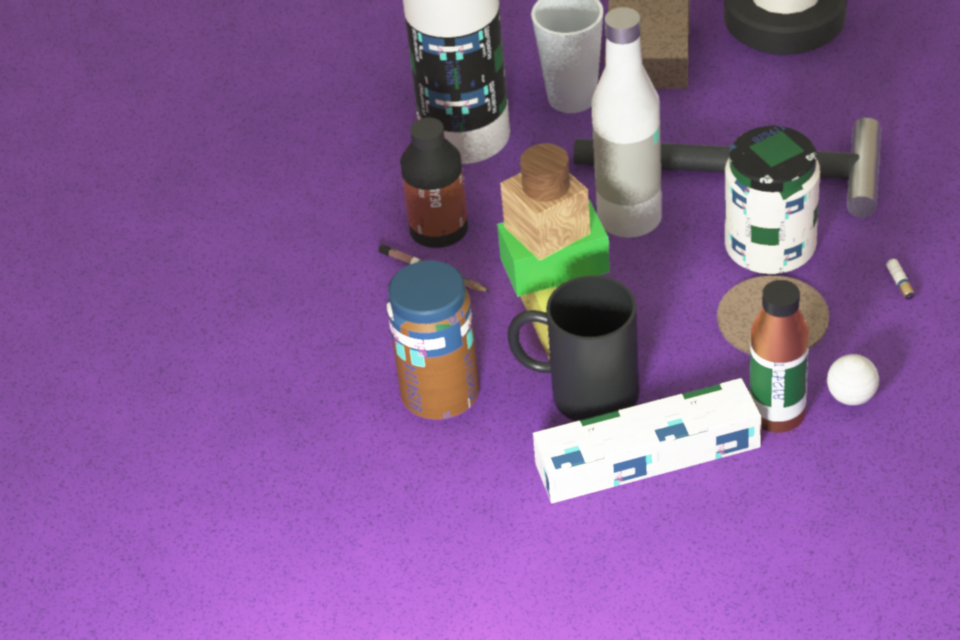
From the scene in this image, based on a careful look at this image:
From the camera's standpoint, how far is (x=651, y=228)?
202.5 cm

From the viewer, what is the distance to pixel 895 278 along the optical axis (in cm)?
195.0

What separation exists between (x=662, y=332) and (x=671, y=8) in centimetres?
41.3

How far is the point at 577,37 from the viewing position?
2074 mm

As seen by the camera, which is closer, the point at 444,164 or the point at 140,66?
the point at 444,164

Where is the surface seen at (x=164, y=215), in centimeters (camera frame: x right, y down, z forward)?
(-30.1, -10.0, 209.3)

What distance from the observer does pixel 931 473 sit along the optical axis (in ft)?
5.909

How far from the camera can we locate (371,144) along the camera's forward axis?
7.028ft

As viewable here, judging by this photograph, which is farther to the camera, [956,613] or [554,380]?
[554,380]

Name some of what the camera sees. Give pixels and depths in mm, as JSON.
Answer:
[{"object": "box", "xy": [647, 440], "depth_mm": 1795}, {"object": "mug", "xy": [587, 362], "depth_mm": 1811}]

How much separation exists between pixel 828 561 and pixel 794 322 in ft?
0.633

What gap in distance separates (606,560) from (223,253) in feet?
1.685

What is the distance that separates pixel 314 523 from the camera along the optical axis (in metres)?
1.813

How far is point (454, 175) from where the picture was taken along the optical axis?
6.502 ft

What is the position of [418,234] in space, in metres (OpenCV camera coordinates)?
(-0.057, -0.079, 2.029)

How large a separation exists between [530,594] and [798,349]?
0.964ft

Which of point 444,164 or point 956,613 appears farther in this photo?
point 444,164

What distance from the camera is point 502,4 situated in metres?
2.282
